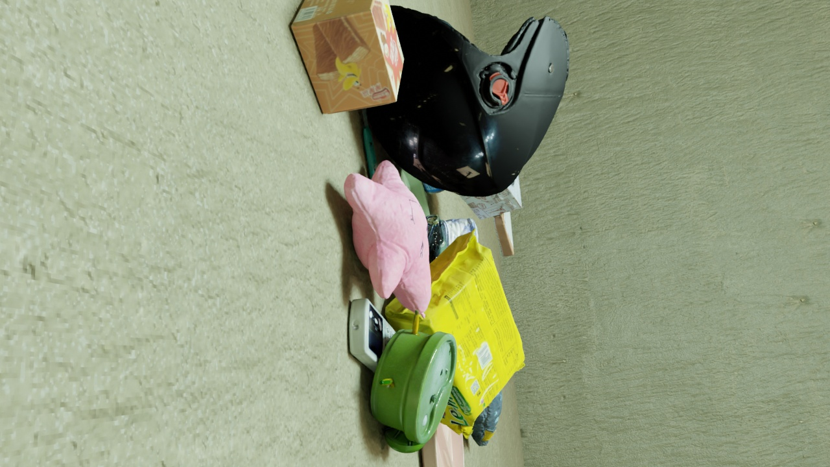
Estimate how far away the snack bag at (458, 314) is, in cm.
77.3
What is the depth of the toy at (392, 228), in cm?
65.8
